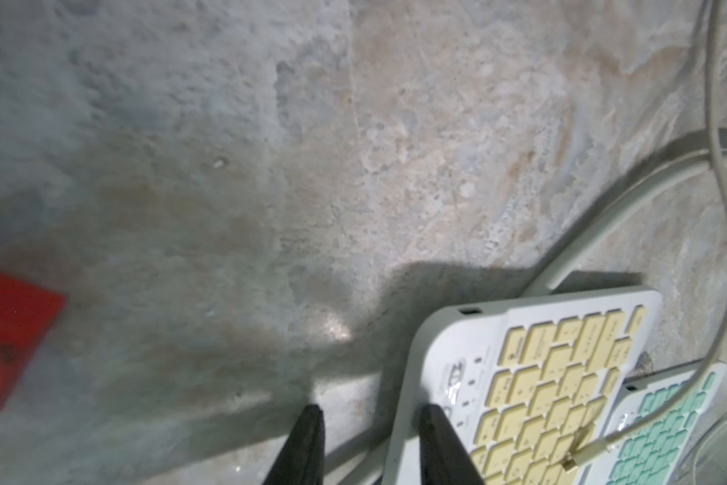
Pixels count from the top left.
How far do the arm's fingertips sit from the red block? No need to be exact.
approximately 83 mm
